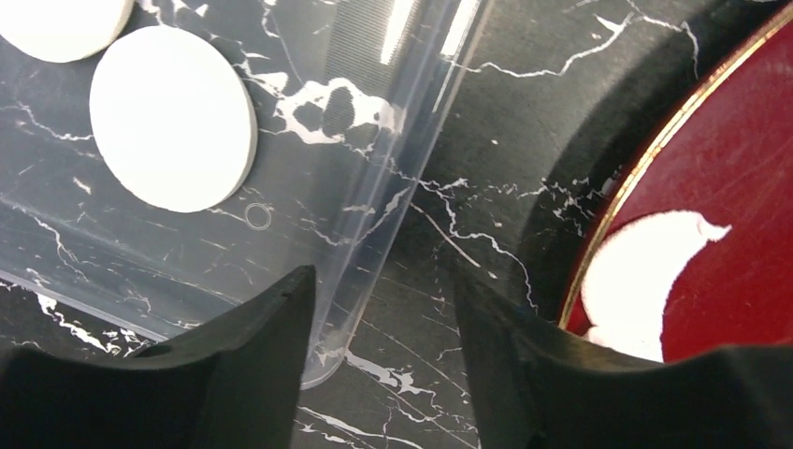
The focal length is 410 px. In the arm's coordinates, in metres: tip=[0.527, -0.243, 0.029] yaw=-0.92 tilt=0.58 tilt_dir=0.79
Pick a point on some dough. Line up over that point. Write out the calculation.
Dough: at (174, 126)
Where the gripper would land: (385, 266)
Error right in the picture ≈ -0.076 m
Error up in the picture ≈ 0.053 m
Picture right, in the arm's axes = (cos(yaw), sin(yaw)) = (cos(-0.92), sin(-0.92)) = (0.606, -0.796)
Picture up, in the arm's axes = (-sin(yaw), cos(yaw)) = (0.796, 0.606)
Move = error right × picture right + error up × picture up = -0.076 × (0.606, -0.796) + 0.053 × (0.796, 0.606) = (-0.004, 0.093) m
Goal = tip + move = (0.527, -0.243) + (-0.004, 0.093) = (0.523, -0.150) m
Length of the move = √((-0.004)² + 0.093²) = 0.093 m
Lined up before the move (within 0.02 m)? 0.093 ≥ 0.02, so no
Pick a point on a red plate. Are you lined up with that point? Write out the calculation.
Red plate: at (714, 166)
Where the gripper would land: (385, 266)
Error right in the picture ≈ 0.109 m
Error up in the picture ≈ 0.042 m
Picture right, in the arm's axes = (cos(yaw), sin(yaw)) = (cos(-0.92), sin(-0.92)) = (0.606, -0.796)
Picture up, in the arm's axes = (-sin(yaw), cos(yaw)) = (0.796, 0.606)
Move = error right × picture right + error up × picture up = 0.109 × (0.606, -0.796) + 0.042 × (0.796, 0.606) = (0.099, -0.061) m
Goal = tip + move = (0.527, -0.243) + (0.099, -0.061) = (0.626, -0.304) m
Length of the move = √(0.099² + (-0.061)²) = 0.116 m
Lined up (within 0.02 m)? 0.116 ≥ 0.02, so no
